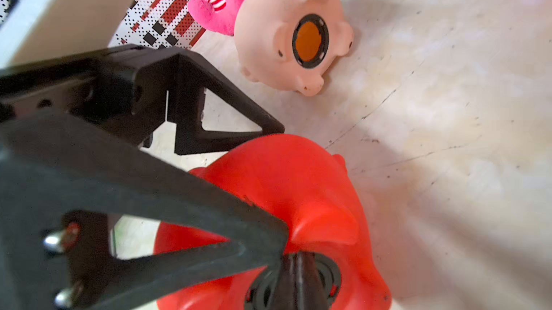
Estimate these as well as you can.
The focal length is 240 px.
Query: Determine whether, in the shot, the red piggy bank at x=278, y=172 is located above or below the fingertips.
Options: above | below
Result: above
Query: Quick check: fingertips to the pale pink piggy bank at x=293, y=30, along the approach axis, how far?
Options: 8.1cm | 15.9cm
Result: 15.9cm
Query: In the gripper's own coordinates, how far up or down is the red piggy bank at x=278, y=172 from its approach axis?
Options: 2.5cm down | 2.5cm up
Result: 2.5cm up
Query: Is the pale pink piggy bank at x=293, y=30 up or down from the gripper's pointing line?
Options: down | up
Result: up
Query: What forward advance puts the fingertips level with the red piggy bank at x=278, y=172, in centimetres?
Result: 3.0cm
